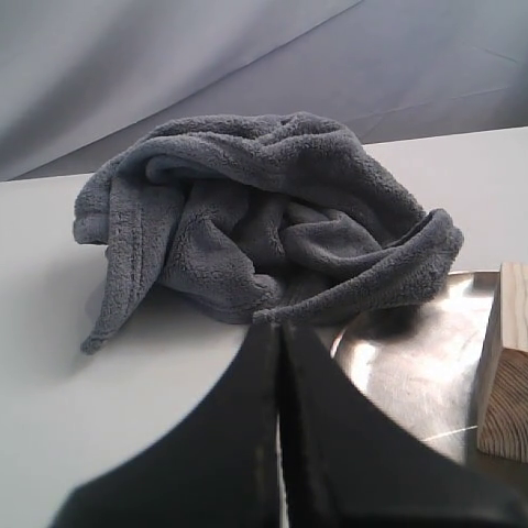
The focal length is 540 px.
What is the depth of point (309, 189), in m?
0.46
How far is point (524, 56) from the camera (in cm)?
119.8
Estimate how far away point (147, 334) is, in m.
0.41
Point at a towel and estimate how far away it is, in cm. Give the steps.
Location: (266, 217)
Opposite edges: (79, 242), (416, 201)
Apparent size = sqrt((416 - 79)^2 + (242 - 201)^2) = 339 px
Physical size: about 28.2 cm
Depth = focal length * physical size / apparent size = 540 * 28.2 / 339 = 44.9 cm
